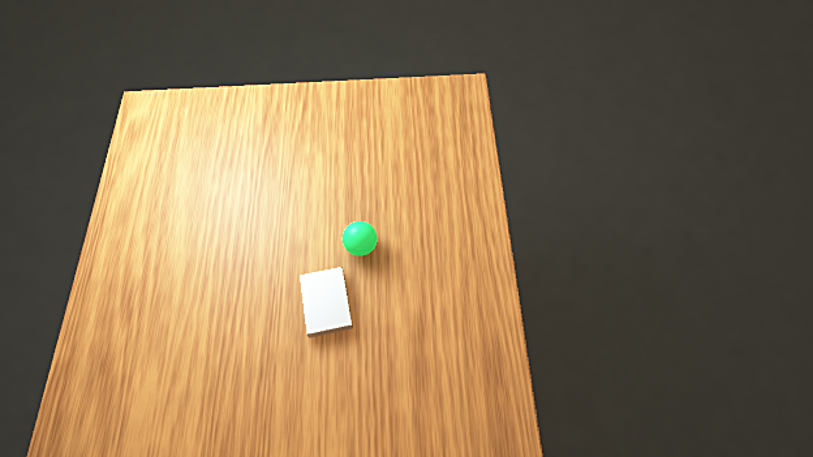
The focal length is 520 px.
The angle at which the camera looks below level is 63°.
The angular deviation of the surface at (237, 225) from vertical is 90°.
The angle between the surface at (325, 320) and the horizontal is 0°.
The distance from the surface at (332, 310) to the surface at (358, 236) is 4 inches.
